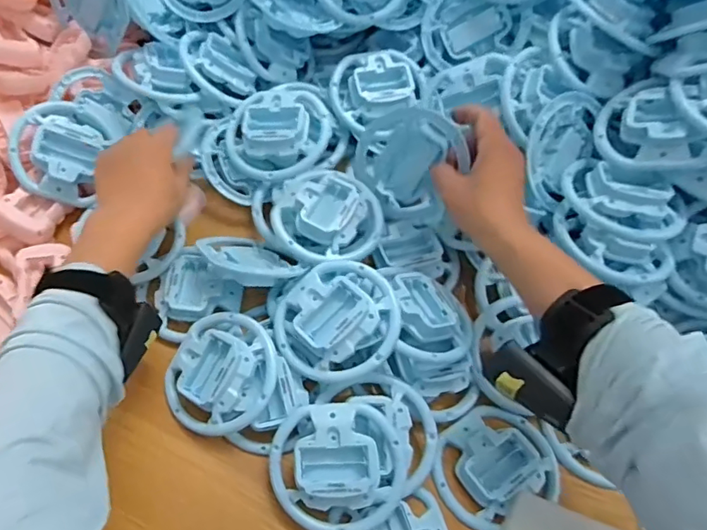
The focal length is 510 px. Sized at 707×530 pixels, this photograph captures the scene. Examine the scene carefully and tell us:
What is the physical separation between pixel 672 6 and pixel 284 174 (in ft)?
1.274

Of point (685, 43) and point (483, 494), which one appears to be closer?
point (483, 494)

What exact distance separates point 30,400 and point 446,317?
32.1cm

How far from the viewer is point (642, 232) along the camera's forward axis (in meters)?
0.473

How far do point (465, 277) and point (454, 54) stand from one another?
244 mm

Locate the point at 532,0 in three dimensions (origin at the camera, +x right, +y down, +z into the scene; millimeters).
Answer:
(169, -257, 576)

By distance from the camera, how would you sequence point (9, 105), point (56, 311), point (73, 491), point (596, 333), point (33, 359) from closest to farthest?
point (73, 491), point (33, 359), point (56, 311), point (596, 333), point (9, 105)

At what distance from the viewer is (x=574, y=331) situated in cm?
36.4

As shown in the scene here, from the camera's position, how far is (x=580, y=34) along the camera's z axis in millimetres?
533

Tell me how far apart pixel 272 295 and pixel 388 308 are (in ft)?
0.370

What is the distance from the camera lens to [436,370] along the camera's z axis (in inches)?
17.25

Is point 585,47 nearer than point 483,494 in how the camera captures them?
No

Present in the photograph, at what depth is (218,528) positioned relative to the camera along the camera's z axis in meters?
0.369

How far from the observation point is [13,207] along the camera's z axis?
0.437 meters

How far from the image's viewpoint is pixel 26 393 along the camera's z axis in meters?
0.241

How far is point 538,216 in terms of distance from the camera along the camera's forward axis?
1.679 ft

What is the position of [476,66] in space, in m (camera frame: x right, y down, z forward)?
(0.111, -0.188, 0.544)

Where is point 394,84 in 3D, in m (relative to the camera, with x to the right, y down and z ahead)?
(0.037, -0.185, 0.574)

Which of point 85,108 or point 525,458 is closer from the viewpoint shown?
point 525,458

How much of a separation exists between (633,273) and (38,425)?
47.6cm

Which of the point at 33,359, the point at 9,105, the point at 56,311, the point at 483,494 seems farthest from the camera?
the point at 9,105

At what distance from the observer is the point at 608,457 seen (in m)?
0.328

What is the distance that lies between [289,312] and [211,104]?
251 mm
